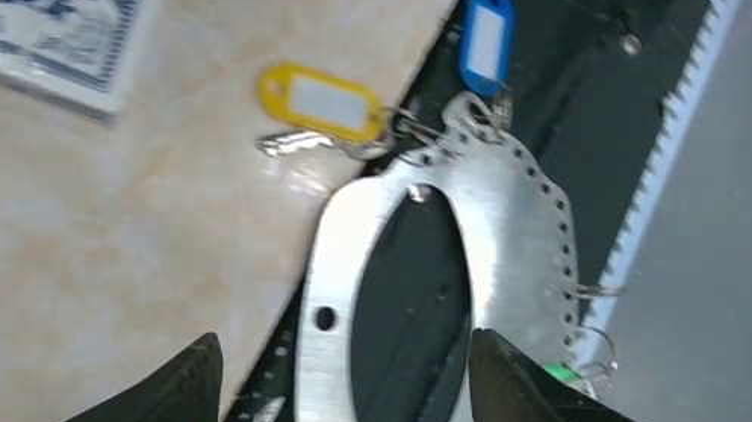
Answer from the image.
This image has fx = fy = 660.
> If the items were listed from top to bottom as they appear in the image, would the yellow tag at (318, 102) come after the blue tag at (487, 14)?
yes
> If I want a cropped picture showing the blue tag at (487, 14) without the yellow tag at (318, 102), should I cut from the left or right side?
left
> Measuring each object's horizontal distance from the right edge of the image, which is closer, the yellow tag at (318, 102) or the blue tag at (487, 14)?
the blue tag
